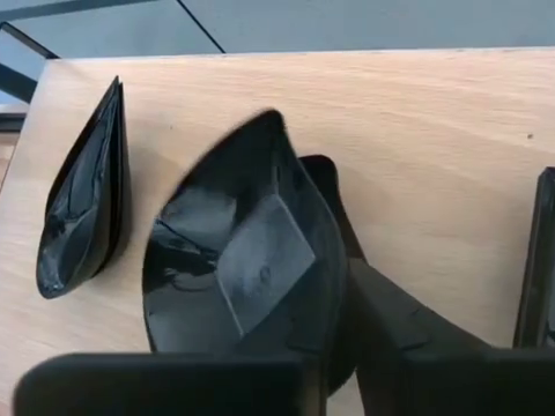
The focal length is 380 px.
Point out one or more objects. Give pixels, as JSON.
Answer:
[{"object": "teardrop plate", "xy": [243, 247]}]

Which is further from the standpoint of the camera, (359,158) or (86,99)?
(86,99)

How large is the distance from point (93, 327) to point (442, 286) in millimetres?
163

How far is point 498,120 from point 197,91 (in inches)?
5.63

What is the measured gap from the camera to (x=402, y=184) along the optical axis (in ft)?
0.477

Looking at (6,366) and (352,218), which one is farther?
(6,366)

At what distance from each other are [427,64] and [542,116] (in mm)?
49

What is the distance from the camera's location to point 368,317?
0.081m

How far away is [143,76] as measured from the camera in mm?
217

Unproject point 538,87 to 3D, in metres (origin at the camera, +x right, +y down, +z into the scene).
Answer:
(0.098, -0.045, 0.133)

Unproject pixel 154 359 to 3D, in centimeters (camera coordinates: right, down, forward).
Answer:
(-1.2, 1.4, 3.6)

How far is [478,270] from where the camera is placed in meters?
0.128

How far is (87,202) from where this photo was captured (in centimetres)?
19.2

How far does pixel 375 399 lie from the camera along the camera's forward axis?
79 millimetres

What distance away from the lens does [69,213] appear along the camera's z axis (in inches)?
7.64

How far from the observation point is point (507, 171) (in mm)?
131

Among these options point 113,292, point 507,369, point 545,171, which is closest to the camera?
point 507,369

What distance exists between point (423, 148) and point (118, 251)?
0.153m
